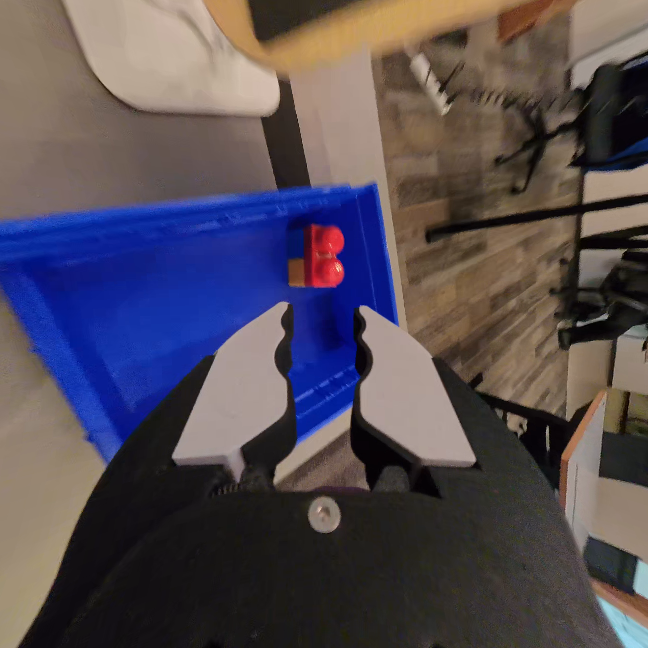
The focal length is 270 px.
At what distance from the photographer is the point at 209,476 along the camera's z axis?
60 millimetres

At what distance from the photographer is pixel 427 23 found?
0.117 metres

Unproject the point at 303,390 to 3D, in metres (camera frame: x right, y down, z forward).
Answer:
(-0.023, 0.078, 0.318)

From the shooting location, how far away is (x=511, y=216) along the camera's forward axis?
1.502m

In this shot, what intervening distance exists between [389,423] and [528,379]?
3808mm

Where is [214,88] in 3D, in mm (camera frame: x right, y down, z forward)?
(-106, -228, 264)

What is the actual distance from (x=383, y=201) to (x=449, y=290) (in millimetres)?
1700

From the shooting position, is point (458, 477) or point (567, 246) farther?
point (567, 246)

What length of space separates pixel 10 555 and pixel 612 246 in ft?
5.969

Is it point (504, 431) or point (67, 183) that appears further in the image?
point (67, 183)

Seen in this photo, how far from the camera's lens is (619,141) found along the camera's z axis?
1833 mm

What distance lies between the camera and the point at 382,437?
0.068 metres

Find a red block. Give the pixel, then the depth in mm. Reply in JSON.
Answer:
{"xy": [324, 255], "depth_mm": 294}

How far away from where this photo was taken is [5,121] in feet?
0.638

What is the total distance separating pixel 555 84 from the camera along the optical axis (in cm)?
244.5

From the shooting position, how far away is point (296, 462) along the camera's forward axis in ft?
1.259

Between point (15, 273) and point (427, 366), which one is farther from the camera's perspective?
point (15, 273)

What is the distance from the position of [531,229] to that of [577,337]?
1735mm
